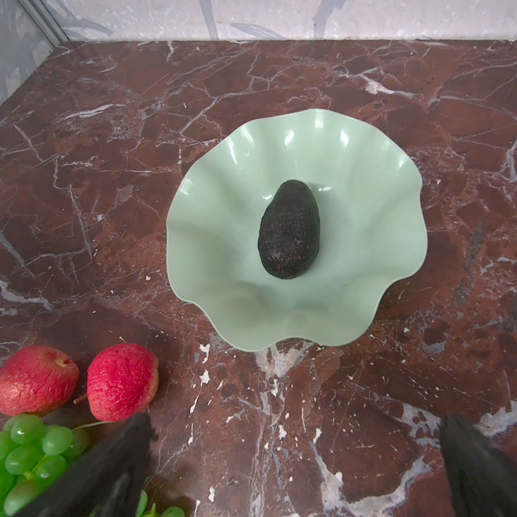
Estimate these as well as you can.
Query: The fruit bowl is how far from the camera, in cm? Use a full sentence.
Result: The camera sees the fruit bowl at a depth of 30.3cm.
Query: open gripper how much for the dark avocado, in cm? Tell me briefly.
Result: The width of the dark avocado is 5.2cm.
Query: Check the length of the dark avocado. Answer in cm. Tell me briefly.
Result: The longest measurement of the dark avocado is around 9.0cm.
Query: Work out how far the fruit bowl at 320,147 is from the red apple at 36,379. Answer in cm. Use a full sentence.
Result: The vector from the fruit bowl at 320,147 to the red apple at 36,379 has a length of 31.9cm.
Query: Say the depth of the red apple at 36,379. Answer in cm. Use a full sentence.
Result: The range from the camera to the red apple at 36,379 is 23.8cm.
